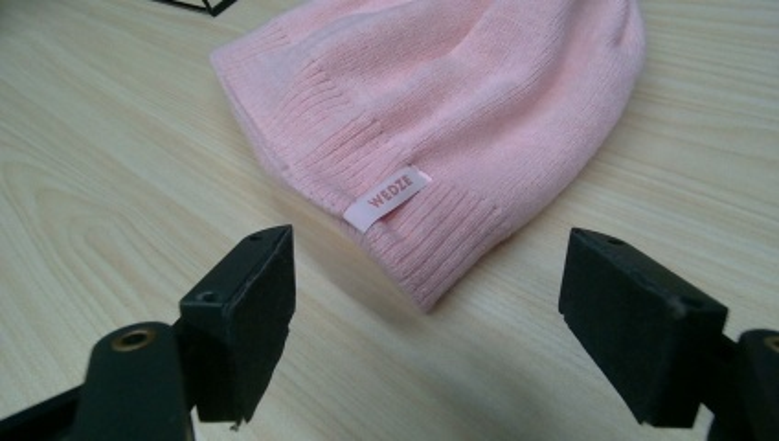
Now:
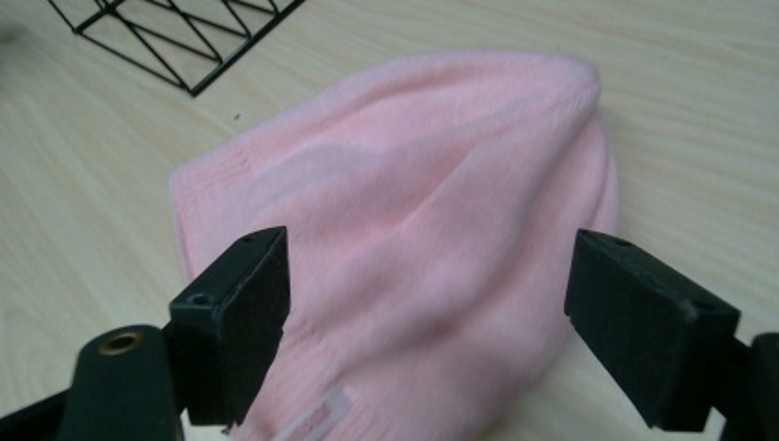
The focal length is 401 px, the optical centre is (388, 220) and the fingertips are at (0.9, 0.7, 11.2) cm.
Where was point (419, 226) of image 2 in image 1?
[469, 50]
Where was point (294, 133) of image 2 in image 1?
[332, 9]
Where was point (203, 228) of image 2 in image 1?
[251, 82]
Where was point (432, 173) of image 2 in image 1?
[475, 8]
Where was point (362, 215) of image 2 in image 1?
[412, 47]
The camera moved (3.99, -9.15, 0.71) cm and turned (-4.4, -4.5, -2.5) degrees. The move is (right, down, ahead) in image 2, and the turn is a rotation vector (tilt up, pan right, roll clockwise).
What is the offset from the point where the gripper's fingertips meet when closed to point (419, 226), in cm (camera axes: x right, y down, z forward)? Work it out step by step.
Match in image 1: (469, 50)
Lens distortion: small
Corrected for the turn = (469, 50) rotated by (4.4, 4.5, 2.5) degrees = (515, 13)
Parallax in y = 13 - 226 = -213 px
Pixels from centre = 13 - 220 = -207 px
Depth = (focal length * move down - pixels from centre * move ahead) / parallax = (401 * (-9.15) - (-207) * 0.71) / (-213) = (-3669.15 - (-146.97)) / (-213) = -3522.18 / (-213) = 16.5 cm
Right of the camera = (x - centre x) * depth / focal length = (419 - 388) * 16.5 / 401 = 1.3 cm
Down from the camera = (y - centre y) * depth / focal length = (226 - 220) * 16.5 / 401 = 0.2 cm
Offset = (right, down, depth) - fingertips = (1.3, 0.2, 16.5) - (0.9, 0.7, 11.2) = (0.4, -0.5, 5.3) cm
Between the fingers? no
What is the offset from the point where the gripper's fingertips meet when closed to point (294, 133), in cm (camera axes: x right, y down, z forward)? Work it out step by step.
Match in image 1: (332, 9)
Lens distortion: small
Corrected for the turn = (332, 9) rotated by (4.4, 4.5, 2.5) degrees = (372, -32)
Parallax in y = -32 - 133 = -165 px
Pixels from centre = -32 - 220 = -252 px
Depth = (focal length * move down - pixels from centre * move ahead) / parallax = (401 * (-9.15) - (-252) * 0.71) / (-165) = (-3669.15 - (-178.92)) / (-165) = -3490.23 / (-165) = 21.2 cm
Right of the camera = (x - centre x) * depth / focal length = (294 - 388) * 21.2 / 401 = -5.0 cm
Down from the camera = (y - centre y) * depth / focal length = (133 - 220) * 21.2 / 401 = -4.6 cm
Offset = (right, down, depth) - fingertips = (-5.0, -4.6, 21.2) - (0.9, 0.7, 11.2) = (-5.9, -5.3, 10.0) cm
Between the fingers? no
